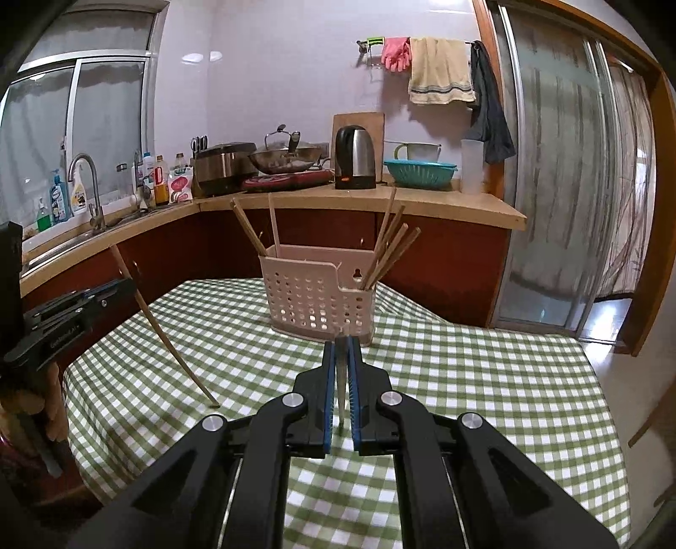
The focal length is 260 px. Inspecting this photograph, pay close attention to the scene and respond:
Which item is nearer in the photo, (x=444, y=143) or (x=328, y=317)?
(x=328, y=317)

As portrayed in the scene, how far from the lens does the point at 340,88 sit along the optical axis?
101.3cm

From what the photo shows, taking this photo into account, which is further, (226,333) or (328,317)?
(226,333)

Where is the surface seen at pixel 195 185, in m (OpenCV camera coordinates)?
(-0.725, -0.500, 1.089)

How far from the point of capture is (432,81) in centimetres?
79.4

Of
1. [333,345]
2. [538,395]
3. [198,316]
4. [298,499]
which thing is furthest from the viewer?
[198,316]

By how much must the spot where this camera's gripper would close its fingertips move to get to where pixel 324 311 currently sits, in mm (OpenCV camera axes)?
(-25, 6, 271)

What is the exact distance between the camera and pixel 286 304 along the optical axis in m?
0.420

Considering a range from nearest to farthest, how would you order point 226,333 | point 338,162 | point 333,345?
point 333,345 < point 226,333 < point 338,162

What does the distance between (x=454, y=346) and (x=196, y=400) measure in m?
0.416

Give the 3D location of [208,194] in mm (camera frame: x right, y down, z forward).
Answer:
(-593, -403, 1008)

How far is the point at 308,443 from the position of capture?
6.5cm

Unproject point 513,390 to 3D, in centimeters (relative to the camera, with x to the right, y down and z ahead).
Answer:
(25.6, 15.6, 29.7)

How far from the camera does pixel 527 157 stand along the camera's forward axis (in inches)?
39.86

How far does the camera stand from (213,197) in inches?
39.90

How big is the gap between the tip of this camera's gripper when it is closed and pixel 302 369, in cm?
26.5

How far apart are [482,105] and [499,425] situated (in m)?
1.110

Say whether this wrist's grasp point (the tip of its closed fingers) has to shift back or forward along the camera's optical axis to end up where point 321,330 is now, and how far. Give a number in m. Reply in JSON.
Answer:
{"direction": "forward", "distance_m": 0.289}

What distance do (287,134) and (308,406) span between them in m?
0.988

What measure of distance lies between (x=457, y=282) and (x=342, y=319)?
17.06 inches

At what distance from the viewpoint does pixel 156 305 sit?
1.789 ft

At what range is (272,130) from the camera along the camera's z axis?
1233mm

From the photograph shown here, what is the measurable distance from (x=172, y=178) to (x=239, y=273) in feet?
2.180

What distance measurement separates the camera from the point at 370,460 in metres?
0.235

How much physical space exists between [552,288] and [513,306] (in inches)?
11.80

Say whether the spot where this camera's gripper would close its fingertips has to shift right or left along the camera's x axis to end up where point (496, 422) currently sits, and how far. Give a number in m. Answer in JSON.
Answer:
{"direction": "right", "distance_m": 0.200}

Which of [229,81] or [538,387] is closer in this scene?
[538,387]
